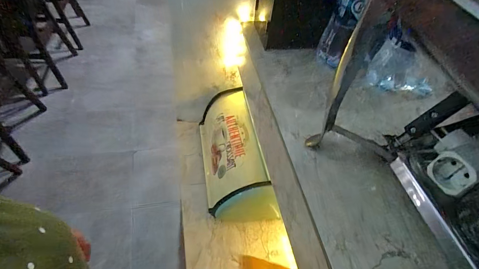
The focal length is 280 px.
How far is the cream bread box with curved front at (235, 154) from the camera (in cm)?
68.7
